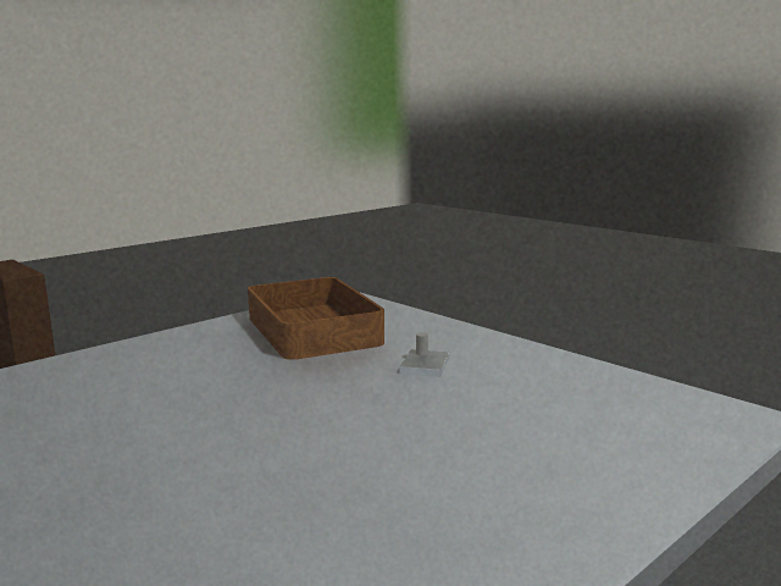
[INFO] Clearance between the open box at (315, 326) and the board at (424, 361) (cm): 5 cm
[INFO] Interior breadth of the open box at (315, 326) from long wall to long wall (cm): 13 cm
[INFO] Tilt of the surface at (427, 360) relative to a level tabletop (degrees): 2 deg
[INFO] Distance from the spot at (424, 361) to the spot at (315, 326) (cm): 14 cm
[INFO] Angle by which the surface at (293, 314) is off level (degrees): 1 deg
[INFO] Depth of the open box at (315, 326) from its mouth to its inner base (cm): 4 cm
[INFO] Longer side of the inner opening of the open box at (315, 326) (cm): 20 cm
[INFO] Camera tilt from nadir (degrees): 75 deg
